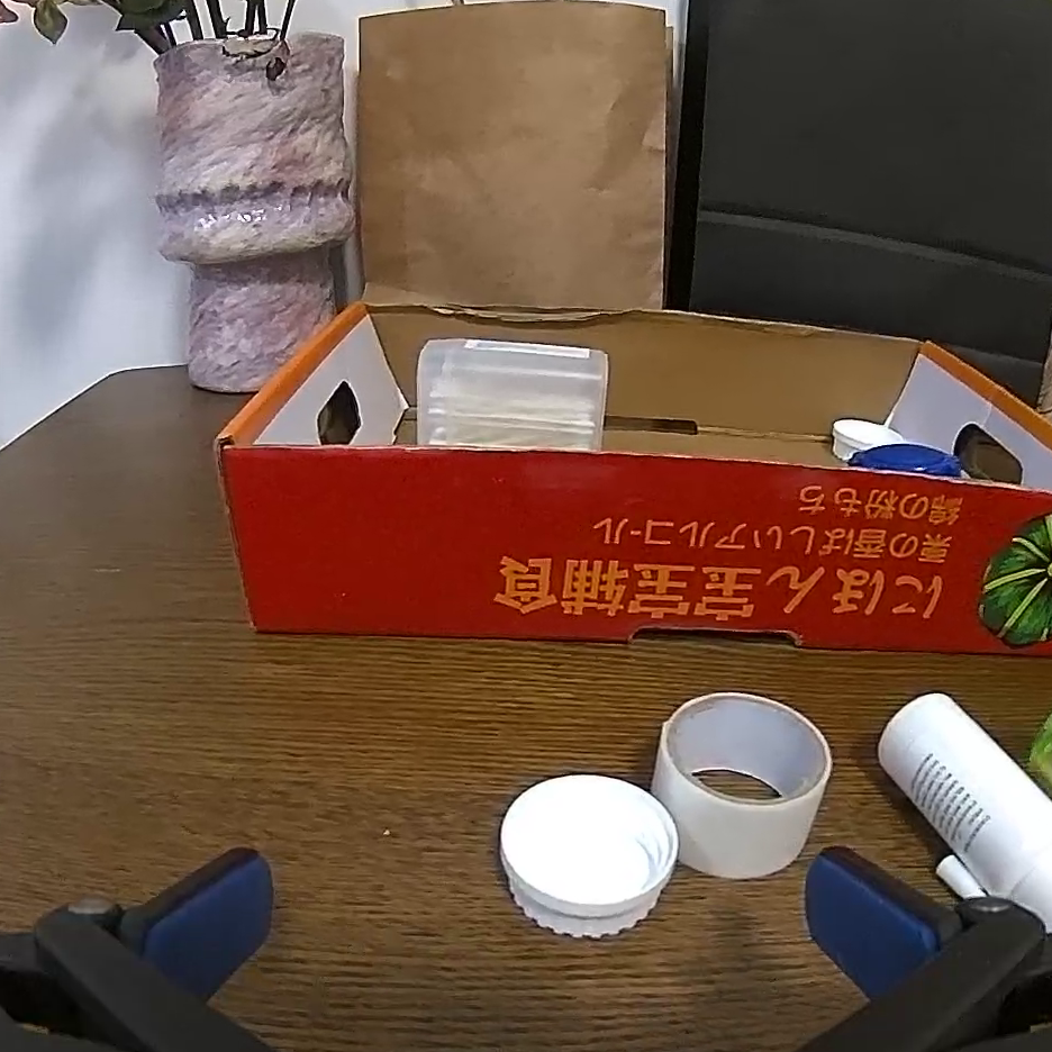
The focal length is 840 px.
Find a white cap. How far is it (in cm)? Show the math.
Position in the image: (588, 854)
Edge pixels: (498, 851), (676, 861)
Size in the image = √((676 − 498)² + (861 − 851)²) = 178 px
Real size ≈ 4.1 cm
Depth = focal length × real size / size in the image = 840 × 4.1 / 178 = 19.3 cm
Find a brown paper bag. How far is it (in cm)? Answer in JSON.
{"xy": [513, 157], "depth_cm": 47.3}
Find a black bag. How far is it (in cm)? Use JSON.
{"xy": [878, 146], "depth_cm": 41.5}
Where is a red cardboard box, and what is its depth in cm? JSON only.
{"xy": [659, 573], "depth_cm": 26.9}
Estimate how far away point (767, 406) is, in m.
0.463
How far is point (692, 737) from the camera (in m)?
0.223
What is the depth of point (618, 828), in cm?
19.4
